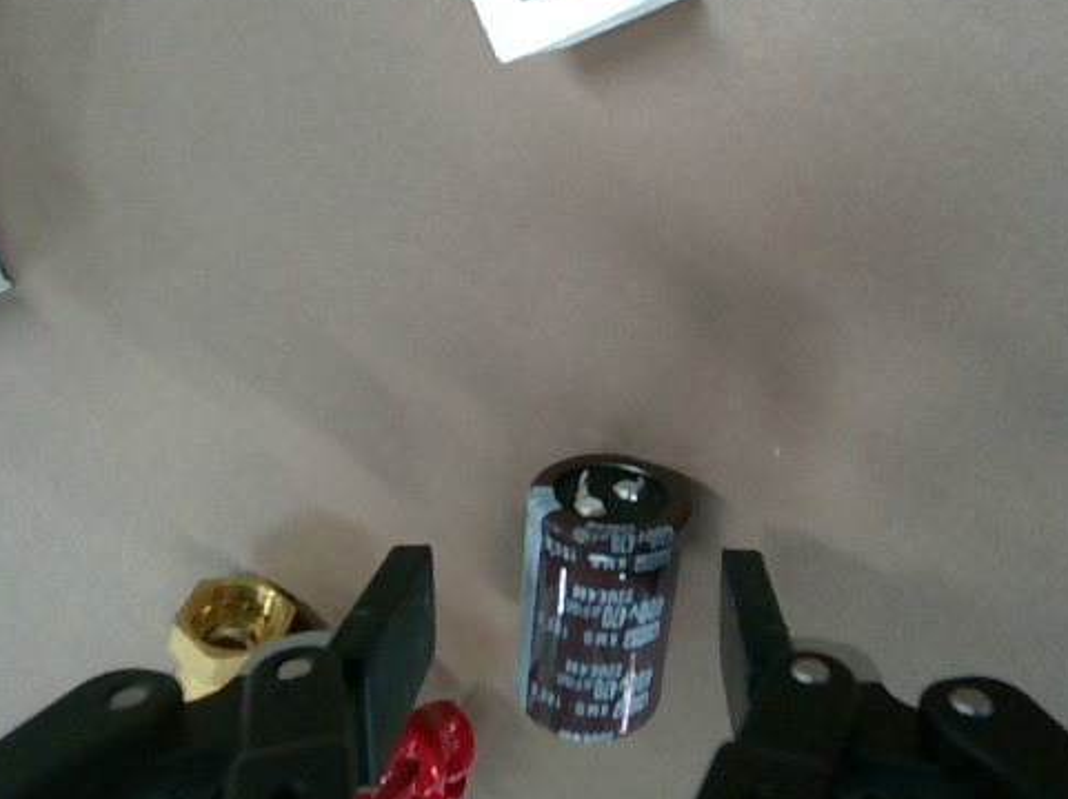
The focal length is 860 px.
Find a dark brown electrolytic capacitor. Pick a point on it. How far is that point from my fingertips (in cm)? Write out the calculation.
Where the fingertips would meet: at (572, 621), depth ≈ 16.4 cm
Dark brown electrolytic capacitor: at (602, 593), depth ≈ 15.1 cm
Ahead = object depth - fingertip depth = 15.1 - 16.4 = -1.3 cm
Right of the fingertips ≈ 0.6 cm
Down from the fingertips ≈ -1.0 cm
Straight-line distance = √(ahead² + right² + down²) = √((-1.3)² + 0.6² + (-1.0)²) = 1.7 cm
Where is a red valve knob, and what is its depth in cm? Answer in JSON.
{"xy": [416, 764], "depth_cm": 17.7}
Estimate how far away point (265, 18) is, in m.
0.167
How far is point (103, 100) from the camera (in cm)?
18.2
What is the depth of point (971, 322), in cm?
14.9
